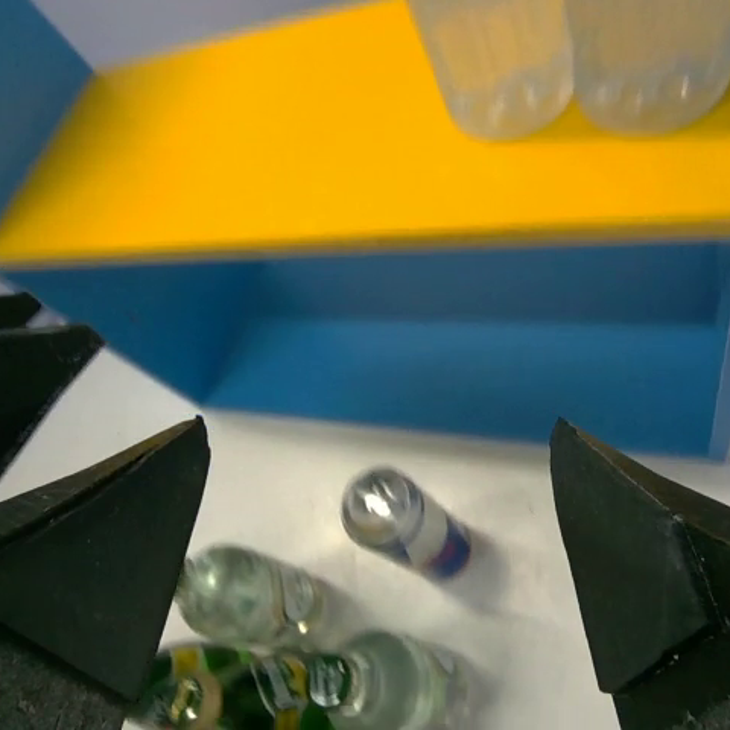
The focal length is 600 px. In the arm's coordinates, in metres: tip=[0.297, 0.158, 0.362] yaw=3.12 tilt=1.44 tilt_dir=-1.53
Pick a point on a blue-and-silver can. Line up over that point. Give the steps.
Blue-and-silver can: at (390, 516)
Going straight down, the gripper lands at: (588, 626)
Gap right in the picture ≈ -0.089 m
Gap up in the picture ≈ 0.048 m
Picture right, in the arm's axes = (cos(yaw), sin(yaw)) = (cos(3.12), sin(3.12)) = (-1.000, 0.022)
Picture up, in the arm's axes = (-sin(yaw), cos(yaw)) = (-0.022, -1.000)
Move = gap right × picture right + gap up × picture up = -0.089 × (-1.000, 0.022) + 0.048 × (-0.022, -1.000) = (0.088, -0.050) m
Goal = tip + move = (0.297, 0.158) + (0.088, -0.050) = (0.385, 0.108) m
Length of the move = √(0.088² + (-0.050)²) = 0.101 m
Lined up to begin with (within 0.02 m)? 0.101 ≥ 0.02, so no
